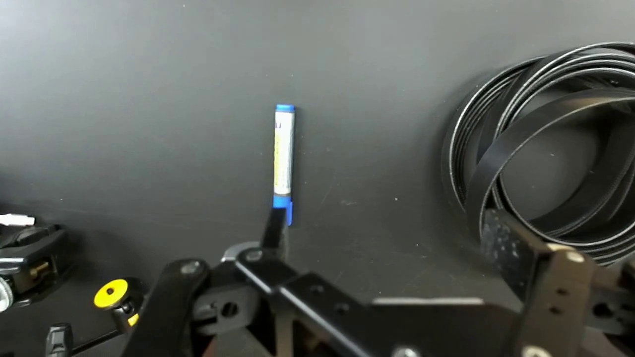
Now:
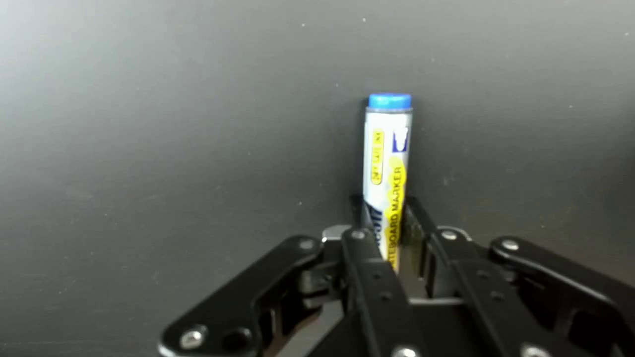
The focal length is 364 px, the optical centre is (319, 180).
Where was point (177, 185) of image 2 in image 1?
[205, 139]
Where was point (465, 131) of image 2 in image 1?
[336, 126]
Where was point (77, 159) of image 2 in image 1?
[162, 123]
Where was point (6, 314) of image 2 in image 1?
[114, 197]
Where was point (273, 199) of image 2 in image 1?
[248, 150]
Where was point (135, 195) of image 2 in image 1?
[185, 142]
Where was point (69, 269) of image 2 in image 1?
[149, 176]
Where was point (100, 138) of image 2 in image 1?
[174, 115]
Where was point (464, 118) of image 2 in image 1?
[335, 120]
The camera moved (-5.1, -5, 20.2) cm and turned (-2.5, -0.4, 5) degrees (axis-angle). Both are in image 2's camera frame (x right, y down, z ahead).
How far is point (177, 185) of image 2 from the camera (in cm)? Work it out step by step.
Same point in image 1: (205, 139)
Lens distortion: small
Corrected for the turn = (205, 139) rotated by (2.5, 0.4, -5) degrees = (203, 133)
Parallax in y = 133 - 185 = -52 px
Pixels from centre = 133 - 180 = -47 px
Depth = (focal length * move down - pixels from centre * move ahead) / parallax = (364 * (-5) - (-47) * 20.2) / (-52) = (-1820 - (-949.4)) / (-52) = -870.6 / (-52) = 16.7 cm
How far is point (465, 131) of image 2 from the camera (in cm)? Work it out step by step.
Same point in image 1: (336, 126)
Lens distortion: small
Corrected for the turn = (336, 126) rotated by (2.5, 0.4, -5) degrees = (333, 108)
Parallax in x = 333 - 465 = -132 px
Pixels from centre = 333 - 319 = 14 px
Depth = (focal length * move right - pixels from centre * move ahead) / parallax = (364 * (-5.1) - 14 * 20.2) / (-132) = (-1856.4 - 282.8) / (-132) = -2139.2 / (-132) = 16.2 cm
